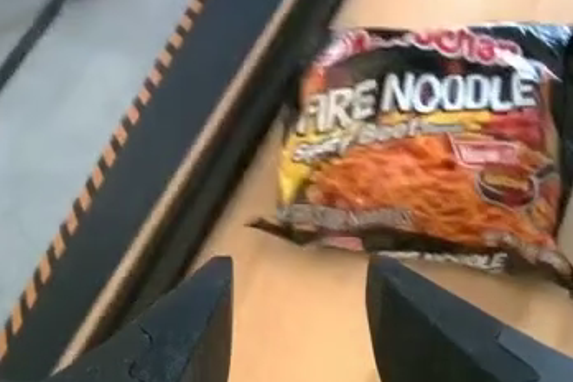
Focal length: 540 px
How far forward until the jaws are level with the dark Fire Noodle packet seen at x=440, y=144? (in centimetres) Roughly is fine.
12 cm or so.
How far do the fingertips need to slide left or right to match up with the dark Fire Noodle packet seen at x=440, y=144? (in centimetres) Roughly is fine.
That's 7 cm to the right.
